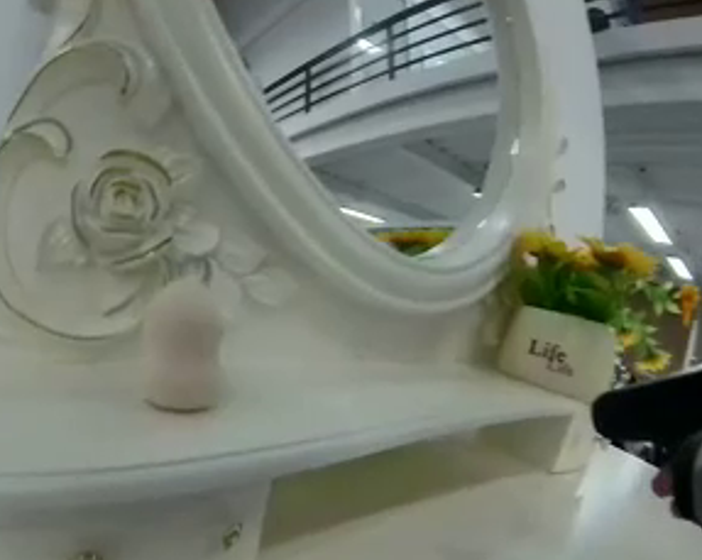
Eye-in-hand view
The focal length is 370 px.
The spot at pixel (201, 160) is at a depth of 23 centimetres.
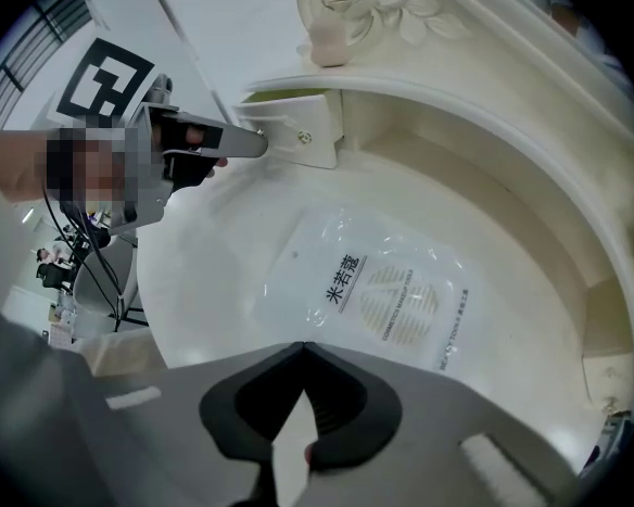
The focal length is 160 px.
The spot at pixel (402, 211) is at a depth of 13 centimetres.
